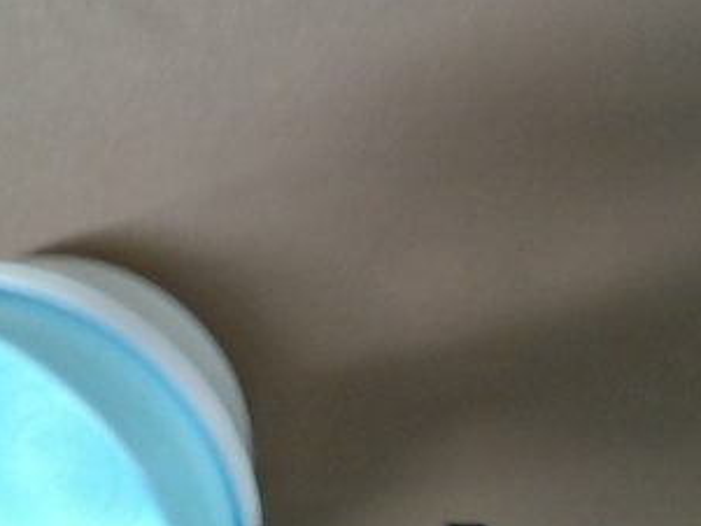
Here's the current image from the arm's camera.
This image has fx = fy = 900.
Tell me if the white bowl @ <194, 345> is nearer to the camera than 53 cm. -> yes
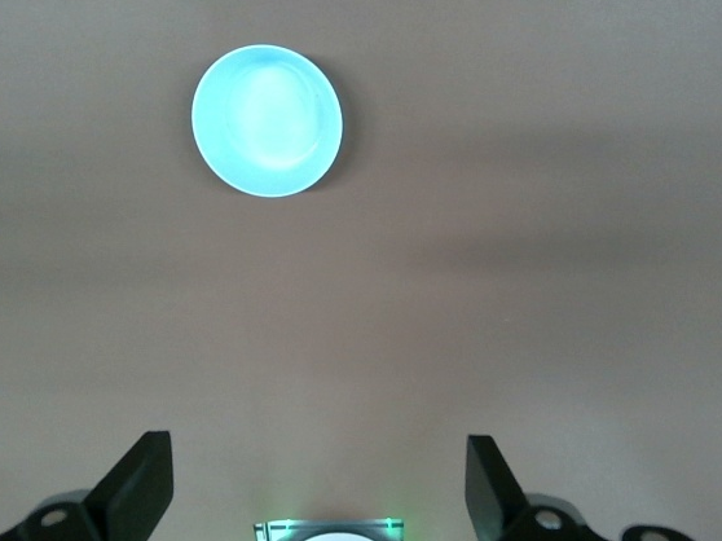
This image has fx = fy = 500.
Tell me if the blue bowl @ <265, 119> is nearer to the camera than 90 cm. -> yes
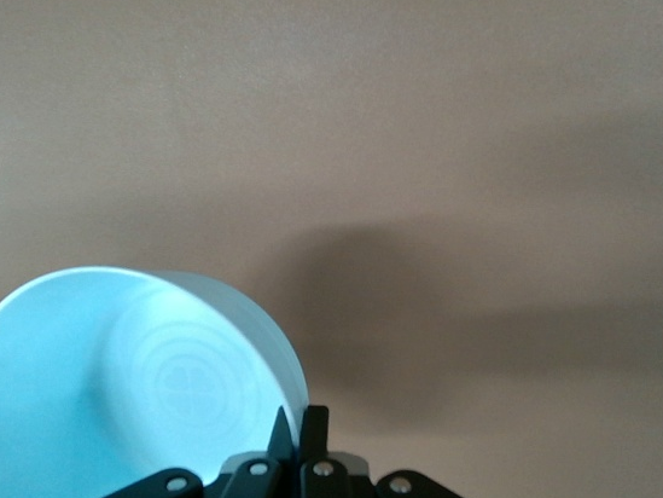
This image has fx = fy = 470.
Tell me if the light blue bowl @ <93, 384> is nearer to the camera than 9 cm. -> no
